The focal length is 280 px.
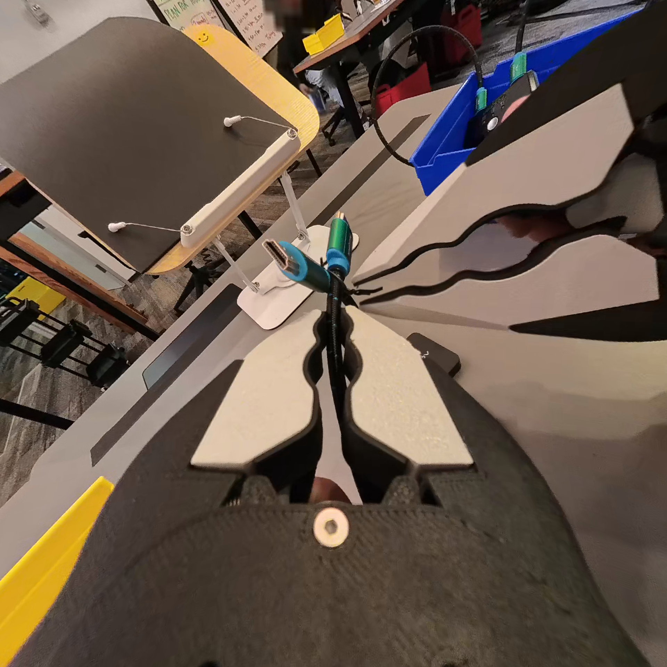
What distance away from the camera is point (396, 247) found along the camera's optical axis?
11.5cm

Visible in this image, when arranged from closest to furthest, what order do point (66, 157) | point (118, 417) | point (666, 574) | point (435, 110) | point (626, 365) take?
point (666, 574) < point (626, 365) < point (66, 157) < point (118, 417) < point (435, 110)

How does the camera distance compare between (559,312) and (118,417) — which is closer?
(559,312)

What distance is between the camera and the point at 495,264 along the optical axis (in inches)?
12.53

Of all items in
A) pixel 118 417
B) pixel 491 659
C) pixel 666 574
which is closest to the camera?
pixel 491 659

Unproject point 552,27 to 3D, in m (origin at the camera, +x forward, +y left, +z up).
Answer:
(2.184, -1.707, 2.387)

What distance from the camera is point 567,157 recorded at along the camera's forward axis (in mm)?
85

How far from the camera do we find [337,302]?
125mm

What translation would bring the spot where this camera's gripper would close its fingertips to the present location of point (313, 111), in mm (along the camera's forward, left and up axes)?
(266, 29, 314)

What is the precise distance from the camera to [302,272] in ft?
0.361

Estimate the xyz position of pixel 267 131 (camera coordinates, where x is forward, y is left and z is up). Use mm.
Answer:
(387, 92, 279)

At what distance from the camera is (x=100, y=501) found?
10.39 inches

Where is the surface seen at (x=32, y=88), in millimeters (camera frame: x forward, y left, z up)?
(388, 418, 340)

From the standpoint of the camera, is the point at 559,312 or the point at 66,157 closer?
the point at 559,312

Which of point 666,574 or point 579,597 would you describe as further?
point 666,574

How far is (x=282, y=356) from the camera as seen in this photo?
9.5 cm

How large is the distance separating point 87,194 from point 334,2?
2979mm

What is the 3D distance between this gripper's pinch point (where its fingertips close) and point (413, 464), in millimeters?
91

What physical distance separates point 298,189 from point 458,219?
3.008 meters

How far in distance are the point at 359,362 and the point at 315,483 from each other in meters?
0.224

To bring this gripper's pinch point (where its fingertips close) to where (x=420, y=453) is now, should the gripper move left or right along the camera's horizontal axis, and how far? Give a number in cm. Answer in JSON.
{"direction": "right", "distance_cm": 2.0}

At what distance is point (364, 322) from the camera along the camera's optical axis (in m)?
0.113

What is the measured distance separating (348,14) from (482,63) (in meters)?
1.203

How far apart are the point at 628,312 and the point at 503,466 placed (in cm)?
7.3

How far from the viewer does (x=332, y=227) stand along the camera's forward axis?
0.141m

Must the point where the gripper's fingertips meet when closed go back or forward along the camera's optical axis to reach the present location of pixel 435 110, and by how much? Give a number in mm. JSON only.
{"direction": "forward", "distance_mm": 489}

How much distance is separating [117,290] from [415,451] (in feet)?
14.488
